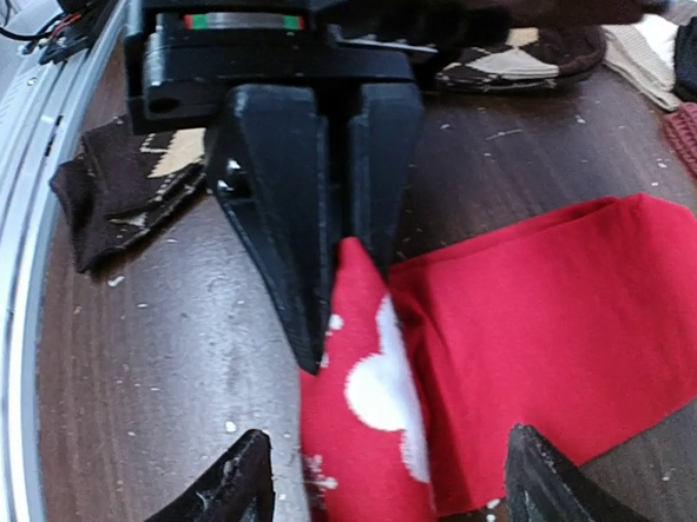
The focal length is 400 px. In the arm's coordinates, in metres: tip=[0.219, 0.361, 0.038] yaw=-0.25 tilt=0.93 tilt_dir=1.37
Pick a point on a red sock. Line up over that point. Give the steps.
Red sock: pixel (570, 322)
Where the gripper would land: (389, 451)
Offset right in the picture ~ 0.062 m
Offset up in the picture ~ 0.037 m
Picture right, in the arm's axes = (cos(yaw), sin(yaw)) = (cos(-0.25), sin(-0.25)) = (0.969, -0.247)
Picture up, in the arm's axes = (-sin(yaw), cos(yaw)) = (0.247, 0.969)
Move = offset right * picture right + offset up * picture up = 0.062 * (0.969, -0.247) + 0.037 * (0.247, 0.969) = (0.069, 0.021) m
New position = tip + move = (0.219, 0.361) + (0.069, 0.021) = (0.288, 0.382) m
Length of the move = sqrt(0.069**2 + 0.021**2) = 0.072 m
Lined up already (within 0.02 m)? 0.072 >= 0.02, so no
